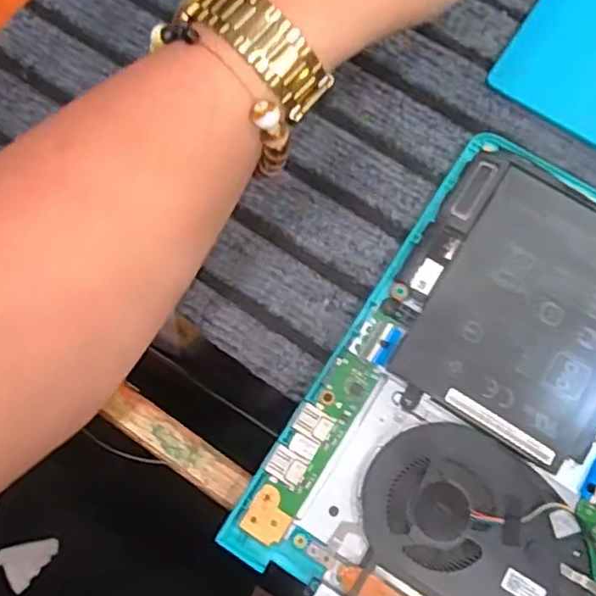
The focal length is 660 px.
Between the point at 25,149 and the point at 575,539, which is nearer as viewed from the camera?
the point at 25,149

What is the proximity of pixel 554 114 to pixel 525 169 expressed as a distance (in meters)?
0.045

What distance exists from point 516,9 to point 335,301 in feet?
0.632

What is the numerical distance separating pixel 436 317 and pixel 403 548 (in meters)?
0.100

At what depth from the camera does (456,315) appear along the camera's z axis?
0.980 feet

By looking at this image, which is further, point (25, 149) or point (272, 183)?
point (272, 183)

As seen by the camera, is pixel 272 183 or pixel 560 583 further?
pixel 272 183

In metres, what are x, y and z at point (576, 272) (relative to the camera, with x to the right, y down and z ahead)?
(0.127, -0.012, 0.305)

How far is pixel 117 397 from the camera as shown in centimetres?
29.2

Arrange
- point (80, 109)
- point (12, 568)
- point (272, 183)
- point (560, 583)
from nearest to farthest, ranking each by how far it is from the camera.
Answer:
point (80, 109)
point (560, 583)
point (272, 183)
point (12, 568)

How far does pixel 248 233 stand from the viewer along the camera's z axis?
317 millimetres

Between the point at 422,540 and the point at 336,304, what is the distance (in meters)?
0.108

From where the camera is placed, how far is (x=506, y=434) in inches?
11.22

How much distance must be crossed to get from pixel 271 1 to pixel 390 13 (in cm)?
4.3

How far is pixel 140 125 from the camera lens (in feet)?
0.758

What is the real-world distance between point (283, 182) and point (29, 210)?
0.434 feet

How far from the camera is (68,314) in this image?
23.4cm

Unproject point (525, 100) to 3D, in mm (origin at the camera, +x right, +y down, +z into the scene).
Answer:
(116, -102, 342)

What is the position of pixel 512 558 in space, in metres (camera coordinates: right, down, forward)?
(0.087, 0.106, 0.272)

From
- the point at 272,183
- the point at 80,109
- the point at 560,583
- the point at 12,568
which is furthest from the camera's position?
the point at 12,568

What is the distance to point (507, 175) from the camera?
31.5 cm

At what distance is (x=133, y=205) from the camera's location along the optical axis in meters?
0.229

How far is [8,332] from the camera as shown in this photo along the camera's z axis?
8.93 inches
